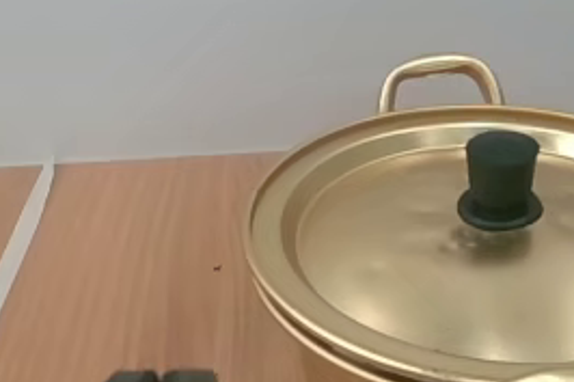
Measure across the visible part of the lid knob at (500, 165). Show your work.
Actual size ≈ 3.2 cm
Edge pixels: (500, 130), (500, 229)
Apparent size = 229 - 130 = 99 px
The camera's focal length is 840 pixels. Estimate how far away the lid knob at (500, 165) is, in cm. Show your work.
Depth = focal length · actual size / apparent size = 840 · 3.2 / 99 = 27.2 cm
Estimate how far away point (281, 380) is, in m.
0.329
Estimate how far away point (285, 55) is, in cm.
46.7
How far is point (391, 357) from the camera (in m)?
0.229
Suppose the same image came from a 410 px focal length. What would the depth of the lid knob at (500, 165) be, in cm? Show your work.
Depth = focal length · actual size / apparent size = 410 · 3.2 / 99 = 13.3 cm
